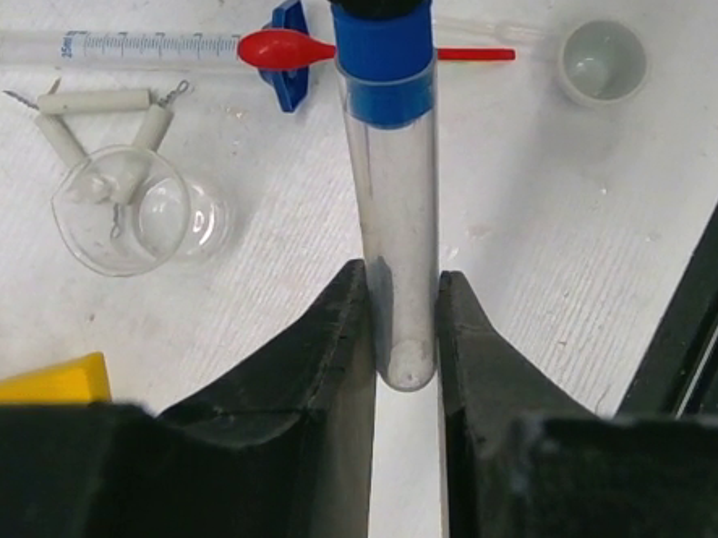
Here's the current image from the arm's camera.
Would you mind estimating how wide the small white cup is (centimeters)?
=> approximately 4.7 cm
